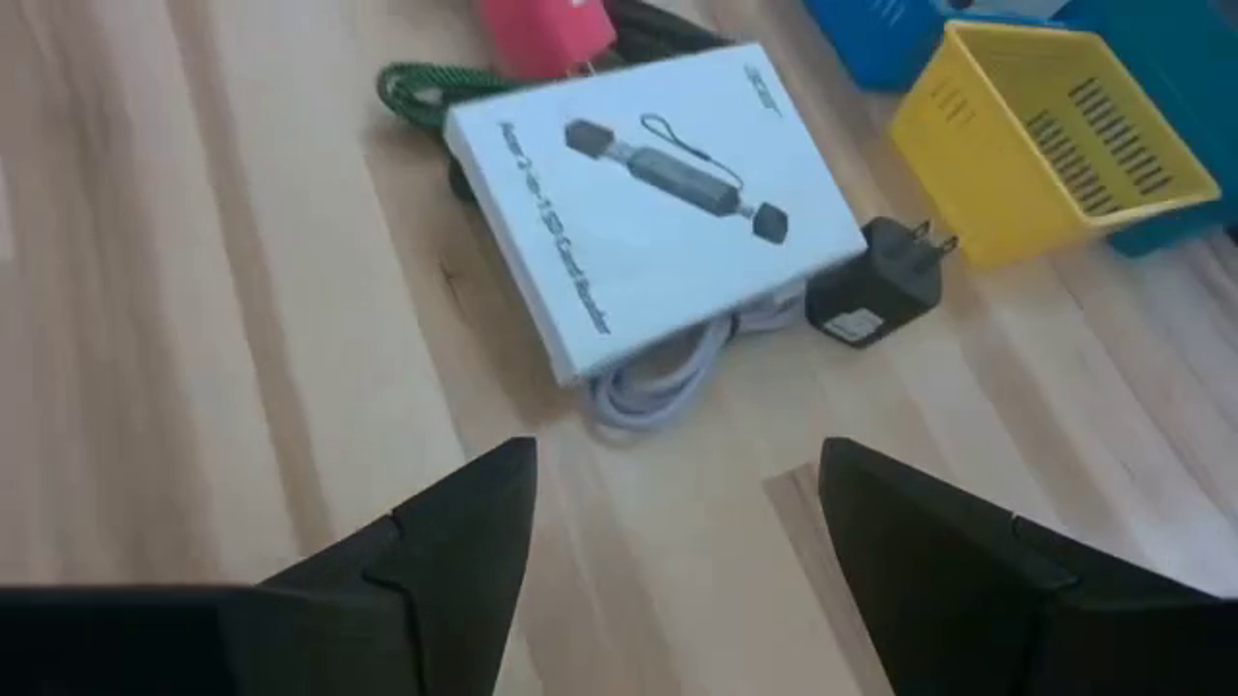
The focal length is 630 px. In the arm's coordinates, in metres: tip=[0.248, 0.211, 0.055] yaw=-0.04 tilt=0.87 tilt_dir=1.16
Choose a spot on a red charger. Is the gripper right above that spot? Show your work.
Red charger: pixel (552, 35)
Spot straight below the gripper: (546, 527)
Gap right in the picture ≈ -0.015 m
Gap up in the picture ≈ 0.161 m
Picture right, in the arm's axes = (cos(yaw), sin(yaw)) = (cos(-0.04), sin(-0.04)) = (0.999, -0.040)
Picture up, in the arm's axes = (-sin(yaw), cos(yaw)) = (0.040, 0.999)
Move = gap right × picture right + gap up × picture up = -0.015 × (0.999, -0.040) + 0.161 × (0.040, 0.999) = (-0.009, 0.161) m
Target = tip + move = (0.248, 0.211) + (-0.009, 0.161) = (0.239, 0.372) m
Distance to move = √((-0.009)² + 0.161²) = 0.161 m
Lined up (within 0.02 m)? 0.161 ≥ 0.02, so no
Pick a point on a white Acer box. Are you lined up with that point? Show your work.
White Acer box: pixel (664, 205)
Spot straight below the gripper: (546, 527)
Gap right in the picture ≈ 0.021 m
Gap up in the picture ≈ 0.092 m
Picture right, in the arm's axes = (cos(yaw), sin(yaw)) = (cos(-0.04), sin(-0.04)) = (0.999, -0.040)
Picture up, in the arm's axes = (-sin(yaw), cos(yaw)) = (0.040, 0.999)
Move = gap right × picture right + gap up × picture up = 0.021 × (0.999, -0.040) + 0.092 × (0.040, 0.999) = (0.025, 0.091) m
Target = tip + move = (0.248, 0.211) + (0.025, 0.091) = (0.273, 0.302) m
Distance to move = √(0.025² + 0.091²) = 0.094 m
Lined up (within 0.02 m)? 0.094 ≥ 0.02, so no
